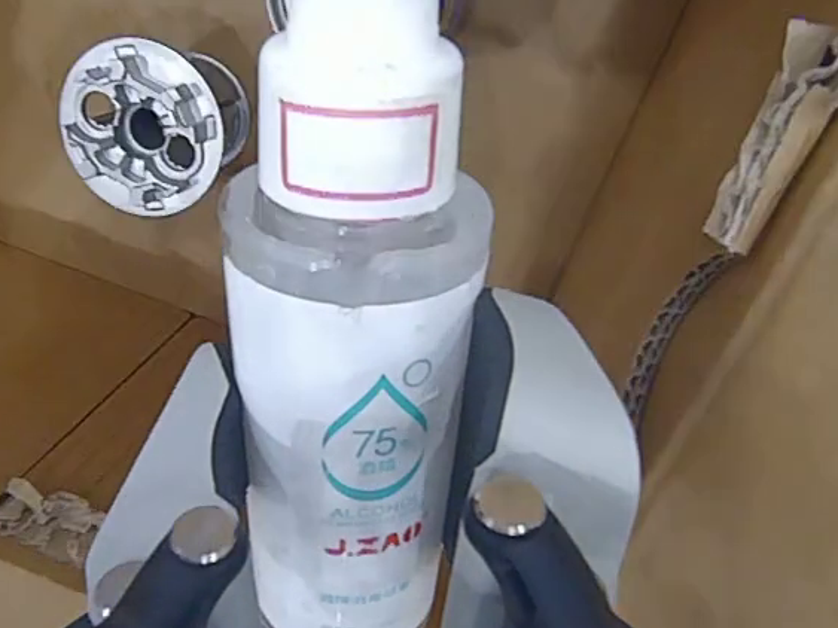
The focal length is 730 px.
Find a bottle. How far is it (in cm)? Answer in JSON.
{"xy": [357, 238], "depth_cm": 9.2}
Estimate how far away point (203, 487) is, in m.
0.097
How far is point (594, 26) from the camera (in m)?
0.253
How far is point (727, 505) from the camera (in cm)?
14.4
